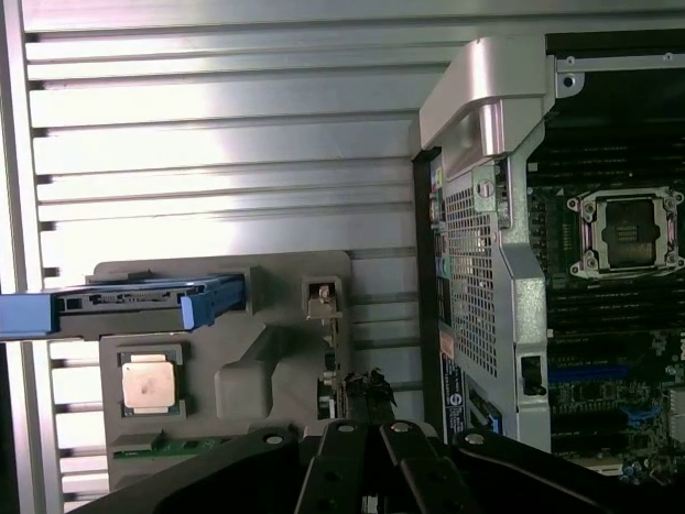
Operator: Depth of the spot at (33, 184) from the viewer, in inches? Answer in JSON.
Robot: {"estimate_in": 14.7}
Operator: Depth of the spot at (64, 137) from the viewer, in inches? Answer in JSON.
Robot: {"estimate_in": 14.7}
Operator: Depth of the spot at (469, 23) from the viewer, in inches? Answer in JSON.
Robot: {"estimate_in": 14.7}
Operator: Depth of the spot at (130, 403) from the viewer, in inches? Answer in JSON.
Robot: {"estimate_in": 13.9}
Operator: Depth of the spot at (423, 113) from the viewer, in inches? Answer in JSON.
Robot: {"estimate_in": 12.2}
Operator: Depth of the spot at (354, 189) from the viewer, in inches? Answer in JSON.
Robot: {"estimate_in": 14.8}
